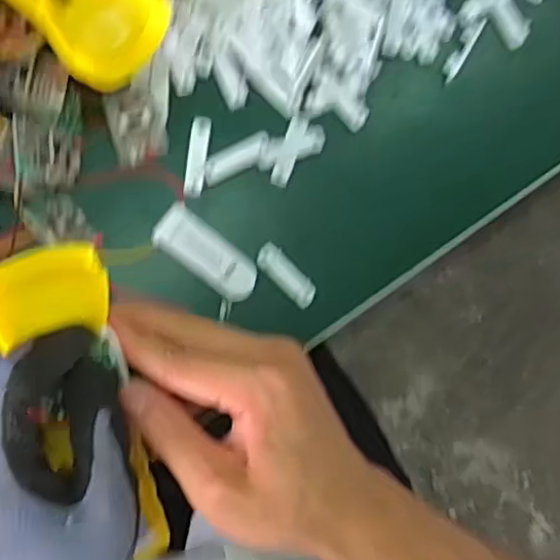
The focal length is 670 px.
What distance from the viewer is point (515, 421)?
3.821ft

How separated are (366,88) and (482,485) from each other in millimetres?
929

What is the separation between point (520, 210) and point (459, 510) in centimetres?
51.7

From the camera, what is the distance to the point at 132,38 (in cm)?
30.9

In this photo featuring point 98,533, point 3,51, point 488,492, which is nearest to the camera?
point 98,533

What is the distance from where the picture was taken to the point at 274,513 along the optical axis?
272 mm

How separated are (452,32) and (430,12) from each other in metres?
0.017

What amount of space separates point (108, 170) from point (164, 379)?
12.8 cm

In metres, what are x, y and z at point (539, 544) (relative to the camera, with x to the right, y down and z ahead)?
(0.438, 0.448, 1.141)

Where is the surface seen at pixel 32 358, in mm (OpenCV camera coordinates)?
(-95, 30, 251)

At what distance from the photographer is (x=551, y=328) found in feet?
3.877

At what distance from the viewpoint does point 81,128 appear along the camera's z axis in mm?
340

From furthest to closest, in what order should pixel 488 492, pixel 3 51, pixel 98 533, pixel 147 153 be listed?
1. pixel 488 492
2. pixel 147 153
3. pixel 3 51
4. pixel 98 533

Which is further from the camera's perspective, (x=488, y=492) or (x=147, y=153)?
(x=488, y=492)

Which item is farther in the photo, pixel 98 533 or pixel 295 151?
pixel 295 151

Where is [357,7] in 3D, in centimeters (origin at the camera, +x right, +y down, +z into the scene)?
(4.1, -14.8, 37.8)

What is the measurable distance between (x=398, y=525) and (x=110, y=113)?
24.6cm

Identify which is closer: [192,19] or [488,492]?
[192,19]

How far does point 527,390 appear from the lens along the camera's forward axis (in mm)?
1170

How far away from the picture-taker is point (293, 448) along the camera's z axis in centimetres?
27.1

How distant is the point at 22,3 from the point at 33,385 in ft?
0.570

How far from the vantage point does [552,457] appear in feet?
3.852

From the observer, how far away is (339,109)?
0.376m
